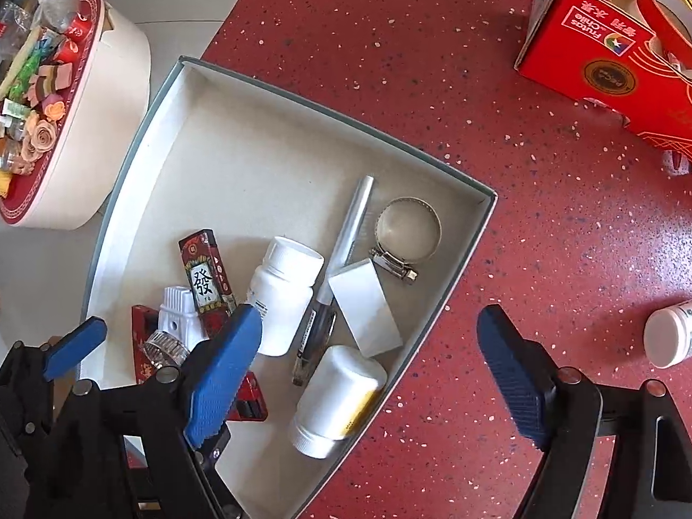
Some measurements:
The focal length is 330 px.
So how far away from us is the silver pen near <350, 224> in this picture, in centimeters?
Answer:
Its depth is about 17.5 cm.
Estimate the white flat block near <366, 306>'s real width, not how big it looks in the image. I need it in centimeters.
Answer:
Approximately 2.4 cm.
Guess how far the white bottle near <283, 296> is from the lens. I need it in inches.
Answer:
About 6.0 in.
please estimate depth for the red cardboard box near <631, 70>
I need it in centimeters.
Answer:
Approximately 11.4 cm.
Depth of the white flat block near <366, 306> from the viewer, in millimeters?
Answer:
I'd estimate 164 mm.
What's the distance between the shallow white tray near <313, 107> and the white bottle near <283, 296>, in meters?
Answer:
Roughly 0.096 m in a straight line.
